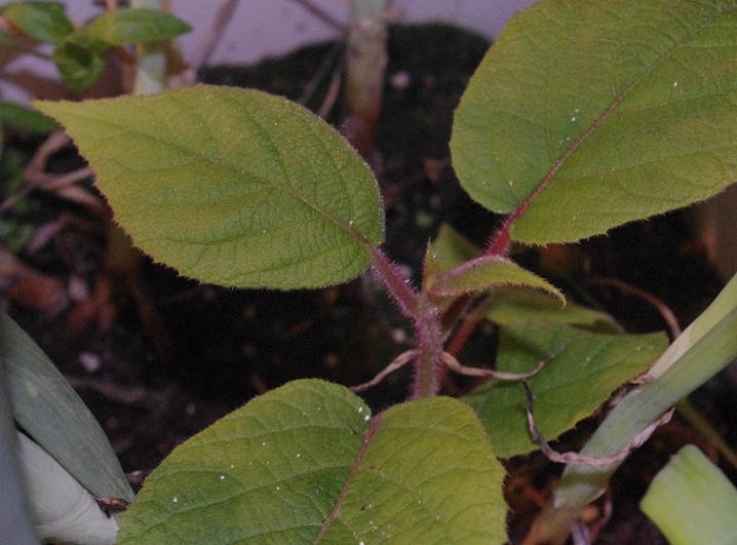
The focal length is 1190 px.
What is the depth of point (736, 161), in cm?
18.6
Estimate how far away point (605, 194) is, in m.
0.190
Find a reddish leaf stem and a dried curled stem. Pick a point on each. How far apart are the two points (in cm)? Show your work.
Reddish leaf stem: at (420, 322), depth ≈ 19.9 cm
Dried curled stem: at (454, 367), depth ≈ 20.2 cm
Gap in the image plane ≈ 1.0 cm
Depth gap = 20.2 − 19.9 = 0.3 cm
Straight-line distance = √(gap in the image plane² + depth gap²) = √(1.0² + 0.3²) = 1.0 cm
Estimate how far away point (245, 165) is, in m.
0.190
